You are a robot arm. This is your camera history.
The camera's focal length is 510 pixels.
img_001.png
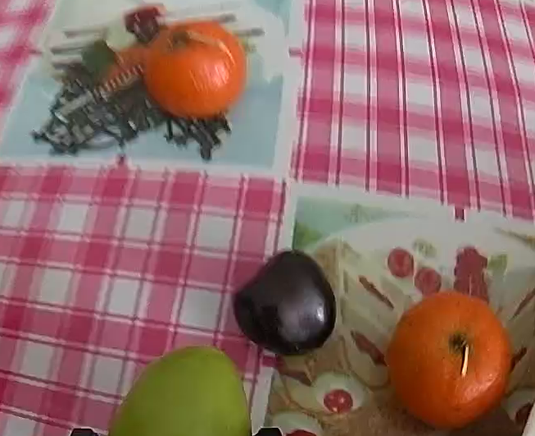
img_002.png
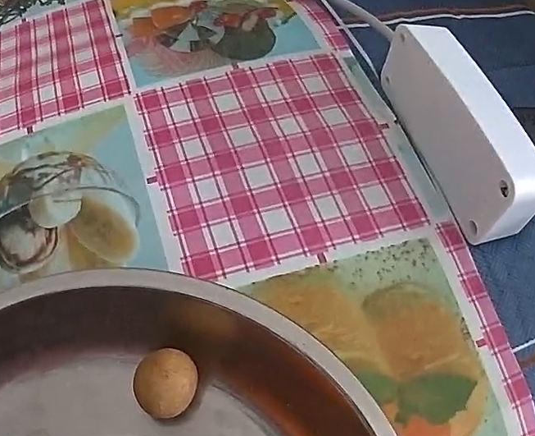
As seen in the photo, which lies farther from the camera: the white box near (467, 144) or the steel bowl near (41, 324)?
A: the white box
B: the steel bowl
A: the white box
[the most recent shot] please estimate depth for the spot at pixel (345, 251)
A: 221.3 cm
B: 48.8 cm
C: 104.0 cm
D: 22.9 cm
D: 22.9 cm
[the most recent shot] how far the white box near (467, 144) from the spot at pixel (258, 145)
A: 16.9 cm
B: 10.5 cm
B: 10.5 cm
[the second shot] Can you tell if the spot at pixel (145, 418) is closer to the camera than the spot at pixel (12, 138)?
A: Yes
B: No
A: Yes
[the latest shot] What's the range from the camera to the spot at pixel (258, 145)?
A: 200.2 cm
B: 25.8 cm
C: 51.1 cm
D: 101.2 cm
B: 25.8 cm
